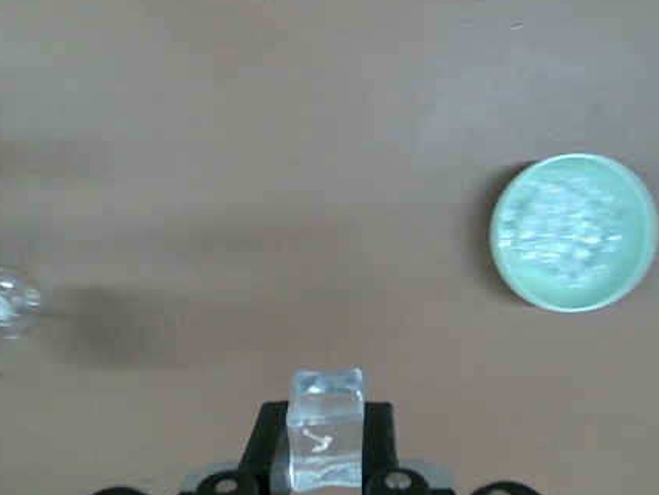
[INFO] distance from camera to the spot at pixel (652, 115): 520 mm
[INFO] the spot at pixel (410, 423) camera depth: 580 mm
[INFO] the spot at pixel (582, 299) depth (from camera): 514 mm
